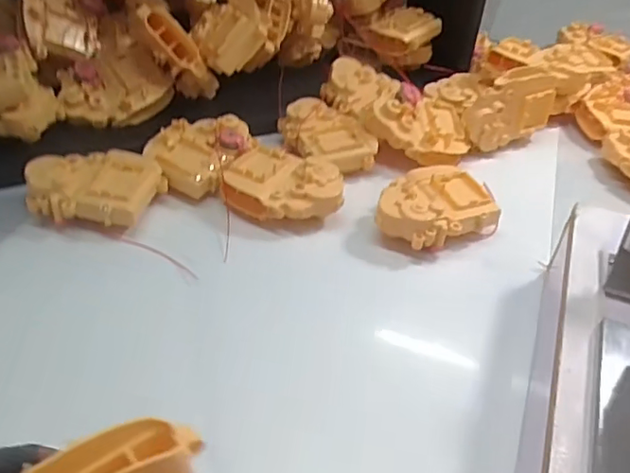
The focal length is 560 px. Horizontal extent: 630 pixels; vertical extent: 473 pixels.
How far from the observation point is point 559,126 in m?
0.607

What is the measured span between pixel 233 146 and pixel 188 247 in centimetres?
10.5

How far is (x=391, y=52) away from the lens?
609 millimetres

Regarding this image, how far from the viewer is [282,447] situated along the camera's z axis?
318mm

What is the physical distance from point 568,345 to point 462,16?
41.8 centimetres

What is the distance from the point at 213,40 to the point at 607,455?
450 millimetres

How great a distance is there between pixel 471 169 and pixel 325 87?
0.162m

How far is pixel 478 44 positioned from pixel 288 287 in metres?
0.439

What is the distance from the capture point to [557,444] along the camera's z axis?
252 mm

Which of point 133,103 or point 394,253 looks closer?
point 394,253

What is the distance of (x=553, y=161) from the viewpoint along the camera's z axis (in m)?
0.555

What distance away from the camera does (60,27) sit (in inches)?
20.49

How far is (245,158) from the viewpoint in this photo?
0.469 m

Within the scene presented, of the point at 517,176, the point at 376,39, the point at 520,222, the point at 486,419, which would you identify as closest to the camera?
the point at 486,419

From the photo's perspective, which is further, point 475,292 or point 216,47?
point 216,47

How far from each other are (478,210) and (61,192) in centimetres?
31.9

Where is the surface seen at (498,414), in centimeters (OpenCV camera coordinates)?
(10.8, 10.5, 33.1)

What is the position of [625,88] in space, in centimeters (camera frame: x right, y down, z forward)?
(33.9, -16.1, 61.1)

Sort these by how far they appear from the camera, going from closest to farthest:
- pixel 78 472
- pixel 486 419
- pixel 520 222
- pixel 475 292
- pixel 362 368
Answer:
pixel 78 472
pixel 486 419
pixel 362 368
pixel 475 292
pixel 520 222

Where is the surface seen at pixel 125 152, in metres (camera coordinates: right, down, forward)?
(-0.158, -0.070, 0.468)

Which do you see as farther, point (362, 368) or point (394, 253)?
point (394, 253)

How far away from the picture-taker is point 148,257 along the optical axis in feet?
1.349

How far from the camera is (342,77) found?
547 millimetres
